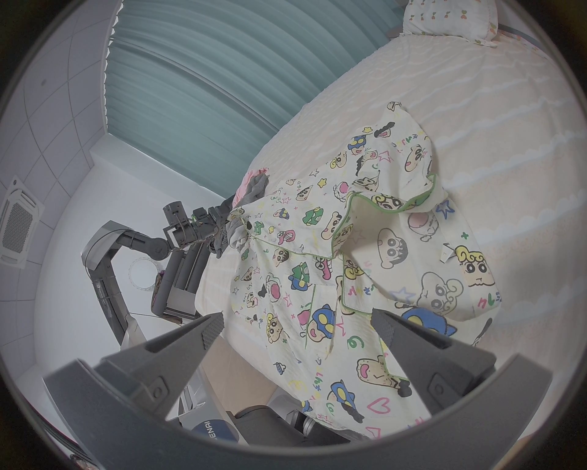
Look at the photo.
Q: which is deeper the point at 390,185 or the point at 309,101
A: The point at 309,101
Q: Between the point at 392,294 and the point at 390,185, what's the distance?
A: 12.3 centimeters
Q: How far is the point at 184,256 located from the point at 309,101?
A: 249.1 centimeters
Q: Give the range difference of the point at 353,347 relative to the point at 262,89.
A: -96.2 centimeters
